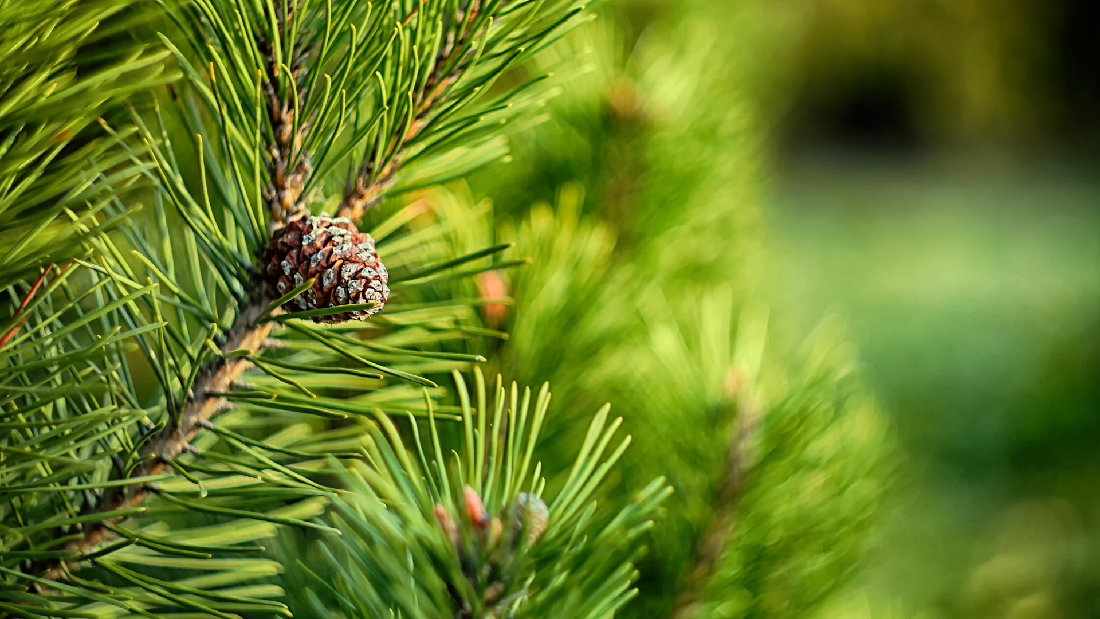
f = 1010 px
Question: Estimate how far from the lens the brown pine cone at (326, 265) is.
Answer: 28.3 cm.

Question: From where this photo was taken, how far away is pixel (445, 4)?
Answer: 31.3 cm.

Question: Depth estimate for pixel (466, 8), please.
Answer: 31.9 cm.

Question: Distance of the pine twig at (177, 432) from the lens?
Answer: 30.4 cm.

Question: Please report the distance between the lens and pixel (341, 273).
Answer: 28.8 cm.

